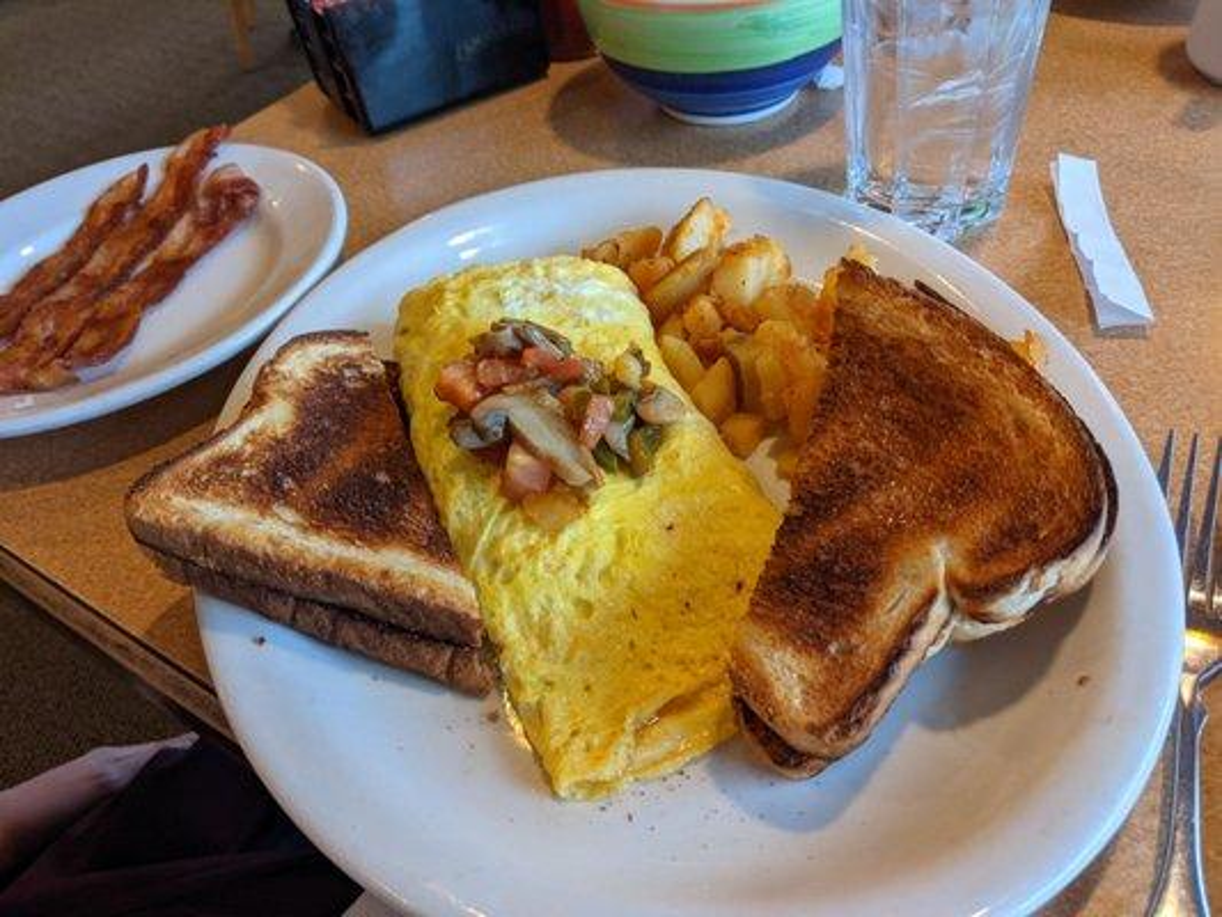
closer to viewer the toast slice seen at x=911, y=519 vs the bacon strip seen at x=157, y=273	The toast slice
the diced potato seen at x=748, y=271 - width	0.7 inches
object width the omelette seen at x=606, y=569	3.5 inches
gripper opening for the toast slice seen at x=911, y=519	3.2 inches
